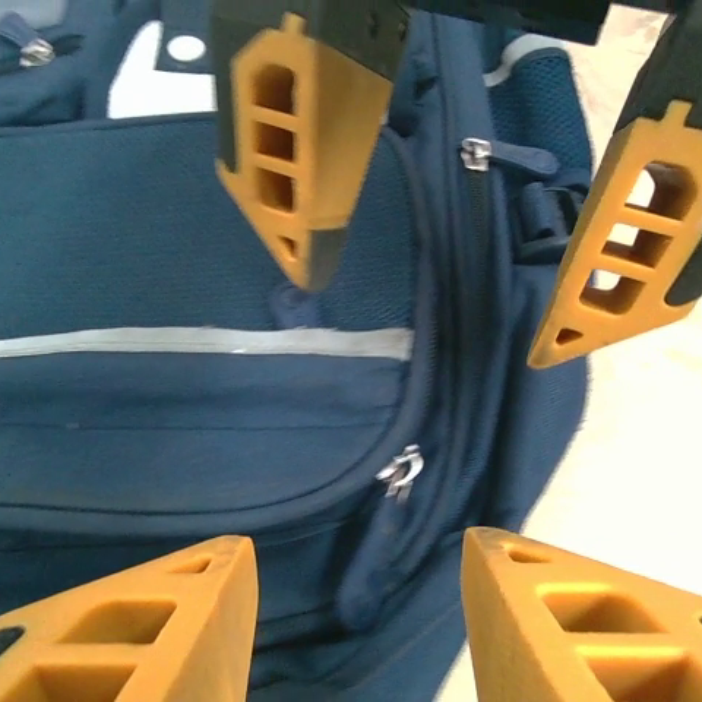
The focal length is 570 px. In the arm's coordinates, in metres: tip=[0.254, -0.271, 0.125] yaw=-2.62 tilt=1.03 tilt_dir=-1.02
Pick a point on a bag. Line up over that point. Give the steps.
Bag: pixel (119, 394)
Going straight down, the gripper lands at: (363, 600)
Offset right in the picture ~ -0.066 m
Offset up in the picture ~ 0.050 m
Picture right, in the arm's axes = (cos(yaw), sin(yaw)) = (cos(-2.62), sin(-2.62)) = (-0.867, -0.498)
Picture up, in the arm's axes = (-sin(yaw), cos(yaw)) = (0.498, -0.867)
Move = offset right * picture right + offset up * picture up = -0.066 * (-0.867, -0.498) + 0.050 * (0.498, -0.867) = (0.082, -0.010) m
Goal = tip + move = (0.254, -0.271) + (0.082, -0.010) = (0.336, -0.281) m
Length of the move = sqrt(0.082**2 + (-0.010)**2) = 0.083 m
Already lined up (within 0.02 m)? 0.083 >= 0.02, so no
